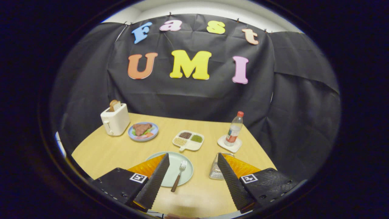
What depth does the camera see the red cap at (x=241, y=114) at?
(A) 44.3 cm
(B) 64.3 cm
A

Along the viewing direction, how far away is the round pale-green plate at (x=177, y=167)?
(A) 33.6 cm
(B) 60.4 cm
A

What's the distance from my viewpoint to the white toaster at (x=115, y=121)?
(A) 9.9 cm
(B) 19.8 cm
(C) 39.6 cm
C

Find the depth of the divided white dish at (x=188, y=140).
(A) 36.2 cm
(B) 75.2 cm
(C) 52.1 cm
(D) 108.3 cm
C

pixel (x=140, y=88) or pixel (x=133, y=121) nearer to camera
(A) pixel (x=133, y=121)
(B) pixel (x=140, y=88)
A

